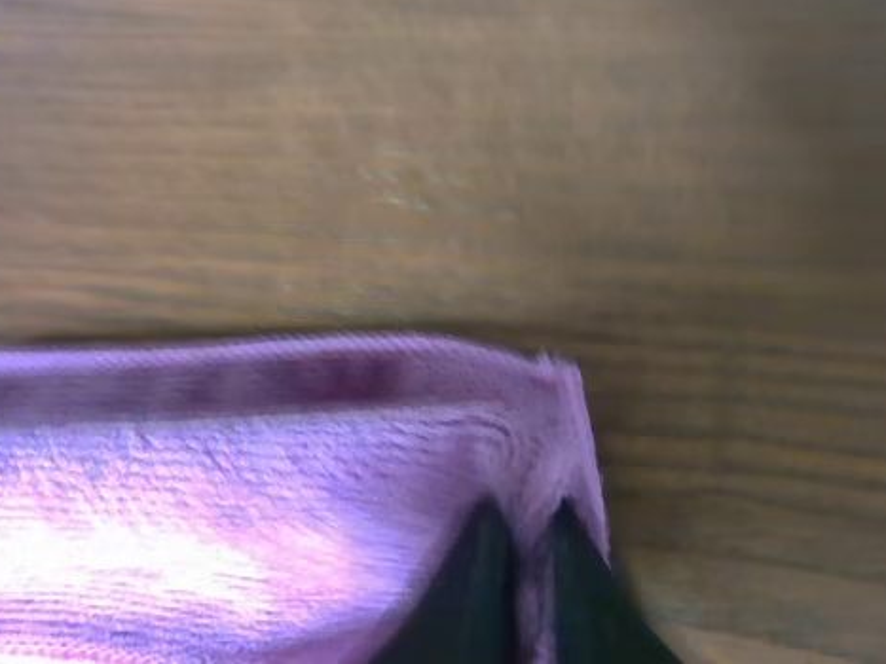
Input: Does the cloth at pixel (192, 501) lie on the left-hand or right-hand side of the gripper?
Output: Left
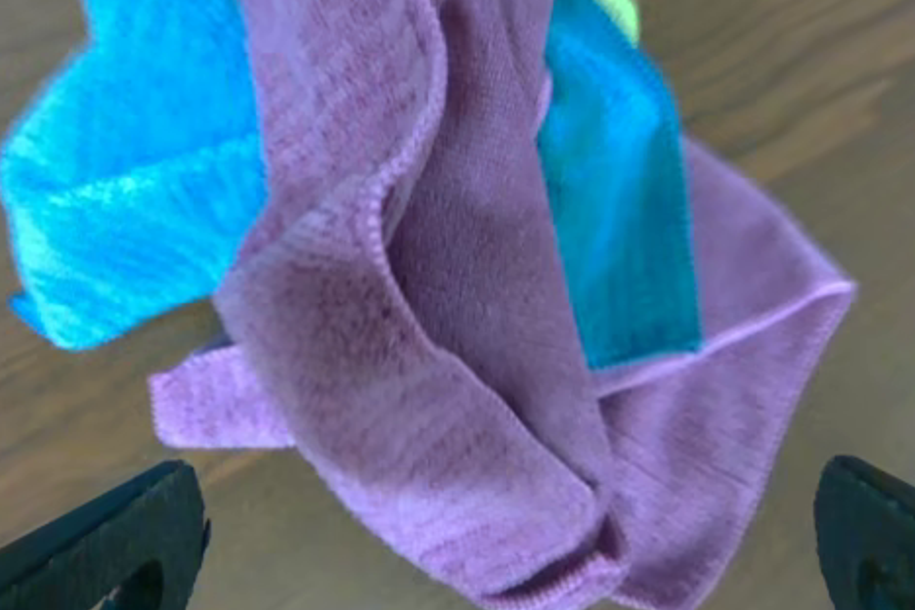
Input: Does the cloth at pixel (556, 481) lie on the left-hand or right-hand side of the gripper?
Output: Right
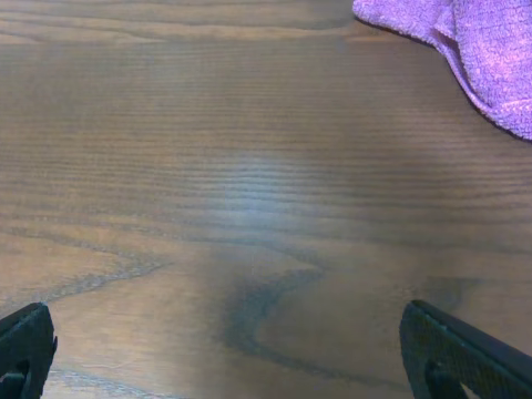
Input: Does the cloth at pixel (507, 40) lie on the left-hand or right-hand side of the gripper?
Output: Right
